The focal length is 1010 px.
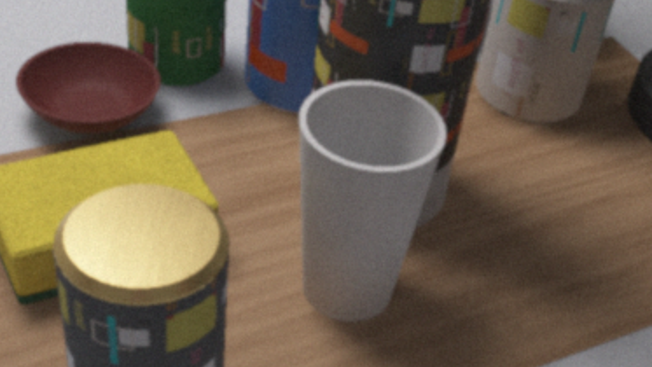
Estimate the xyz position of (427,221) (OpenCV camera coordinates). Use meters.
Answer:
(0.060, 0.023, 0.602)

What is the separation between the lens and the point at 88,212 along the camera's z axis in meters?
0.403

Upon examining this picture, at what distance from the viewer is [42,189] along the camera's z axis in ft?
1.759

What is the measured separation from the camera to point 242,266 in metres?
0.559

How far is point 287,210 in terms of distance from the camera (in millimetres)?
598

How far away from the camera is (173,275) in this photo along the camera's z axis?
0.381 meters

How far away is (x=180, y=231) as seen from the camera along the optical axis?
1.310 feet

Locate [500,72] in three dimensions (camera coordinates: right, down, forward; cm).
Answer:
(11.6, -7.3, 67.4)

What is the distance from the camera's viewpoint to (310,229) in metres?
0.504

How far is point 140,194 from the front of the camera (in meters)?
0.413

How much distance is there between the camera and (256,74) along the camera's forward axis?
26.07 inches

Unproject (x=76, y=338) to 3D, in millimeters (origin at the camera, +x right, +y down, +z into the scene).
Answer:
(-97, 61, 401)
